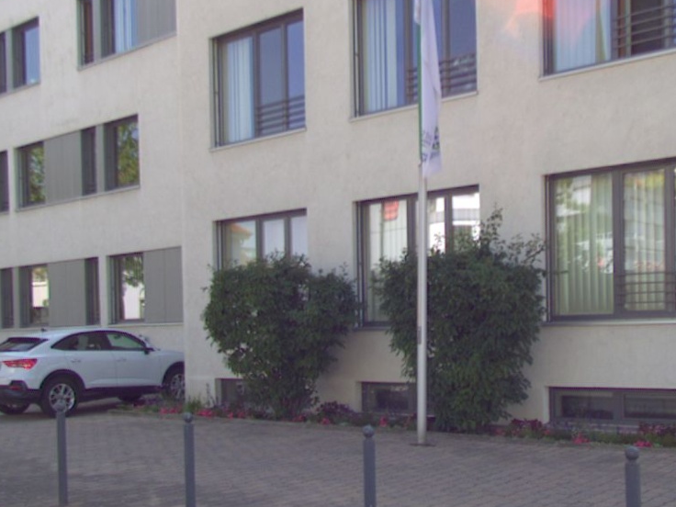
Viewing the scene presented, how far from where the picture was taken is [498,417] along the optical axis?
38.5 ft

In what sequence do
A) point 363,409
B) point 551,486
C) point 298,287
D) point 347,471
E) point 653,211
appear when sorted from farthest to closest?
point 363,409 → point 298,287 → point 653,211 → point 347,471 → point 551,486

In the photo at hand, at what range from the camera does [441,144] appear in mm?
11089

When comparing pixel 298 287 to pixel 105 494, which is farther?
pixel 298 287

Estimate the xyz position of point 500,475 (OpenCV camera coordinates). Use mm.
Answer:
(1615, 2142, 8900)

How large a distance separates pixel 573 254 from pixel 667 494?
18.7ft

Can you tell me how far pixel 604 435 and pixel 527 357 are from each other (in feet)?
5.08

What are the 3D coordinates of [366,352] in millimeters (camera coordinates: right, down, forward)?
(476, 1511, 14252)

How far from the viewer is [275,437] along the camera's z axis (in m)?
12.5

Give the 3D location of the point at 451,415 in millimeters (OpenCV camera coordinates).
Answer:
(1459, 2006, 11467)

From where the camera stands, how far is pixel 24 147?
25994 mm

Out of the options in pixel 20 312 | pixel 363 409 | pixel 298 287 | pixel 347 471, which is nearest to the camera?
pixel 347 471

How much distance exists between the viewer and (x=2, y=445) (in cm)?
1305

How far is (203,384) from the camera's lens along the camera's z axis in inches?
661

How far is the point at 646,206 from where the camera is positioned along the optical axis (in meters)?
12.0

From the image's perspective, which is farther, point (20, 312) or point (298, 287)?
point (20, 312)

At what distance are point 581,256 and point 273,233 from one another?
5998 mm

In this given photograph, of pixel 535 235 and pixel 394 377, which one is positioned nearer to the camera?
pixel 535 235

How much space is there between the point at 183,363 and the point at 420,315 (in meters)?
8.53

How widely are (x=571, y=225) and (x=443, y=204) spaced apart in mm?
2146

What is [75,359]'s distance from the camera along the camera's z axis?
54.1 feet

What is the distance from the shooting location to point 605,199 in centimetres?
1236

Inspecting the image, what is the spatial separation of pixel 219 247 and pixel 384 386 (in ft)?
14.6
